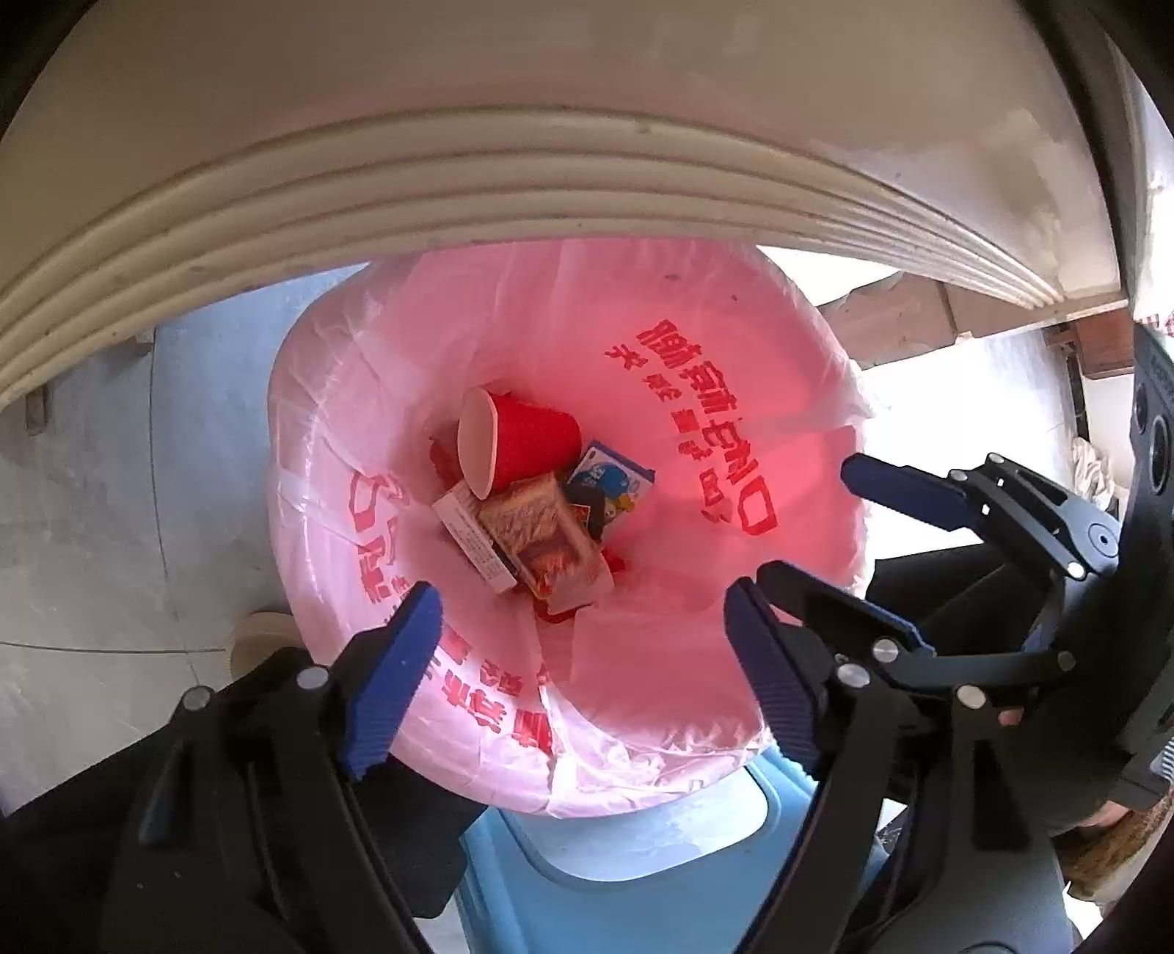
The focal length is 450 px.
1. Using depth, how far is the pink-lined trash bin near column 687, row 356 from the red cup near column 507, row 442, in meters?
0.142
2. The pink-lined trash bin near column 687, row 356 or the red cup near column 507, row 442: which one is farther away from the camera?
red cup
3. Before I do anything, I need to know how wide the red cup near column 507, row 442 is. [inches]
3.4
